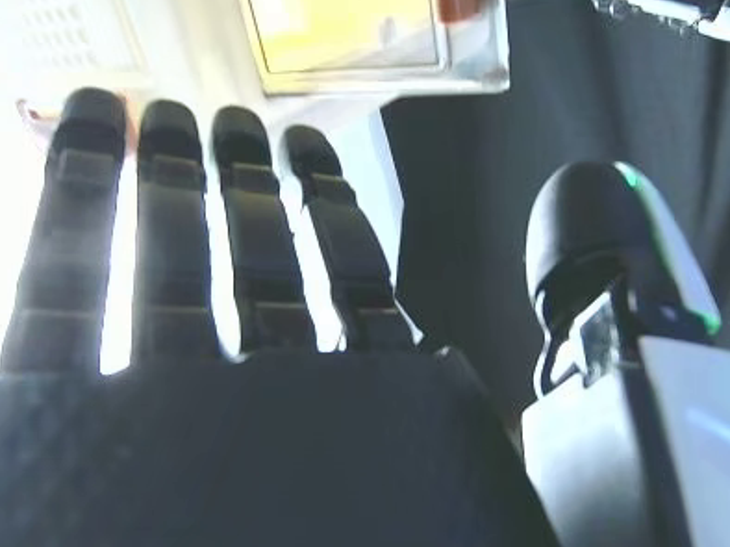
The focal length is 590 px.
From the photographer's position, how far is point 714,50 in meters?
0.66

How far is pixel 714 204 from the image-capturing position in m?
0.74

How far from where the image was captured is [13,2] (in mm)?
210

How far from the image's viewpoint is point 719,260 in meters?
0.78

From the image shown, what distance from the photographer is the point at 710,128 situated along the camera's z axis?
70.2 cm

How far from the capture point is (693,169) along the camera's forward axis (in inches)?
28.79

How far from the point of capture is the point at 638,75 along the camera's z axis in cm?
69.1

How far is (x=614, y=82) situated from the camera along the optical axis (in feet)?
2.30
